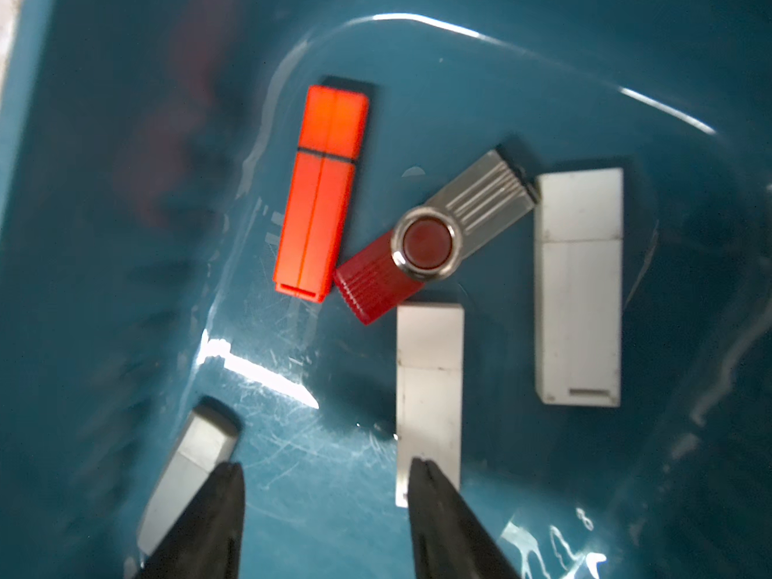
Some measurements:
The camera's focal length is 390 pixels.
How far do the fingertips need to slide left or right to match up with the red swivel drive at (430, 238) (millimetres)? Right: 26 millimetres.
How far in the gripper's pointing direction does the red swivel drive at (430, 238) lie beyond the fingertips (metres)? 0.030 metres.
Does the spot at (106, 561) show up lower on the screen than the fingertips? Yes.
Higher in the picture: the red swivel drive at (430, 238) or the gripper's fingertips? The red swivel drive at (430, 238).
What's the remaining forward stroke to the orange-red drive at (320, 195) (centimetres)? 4.2 centimetres.
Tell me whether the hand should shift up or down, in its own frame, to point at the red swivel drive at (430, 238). Up.
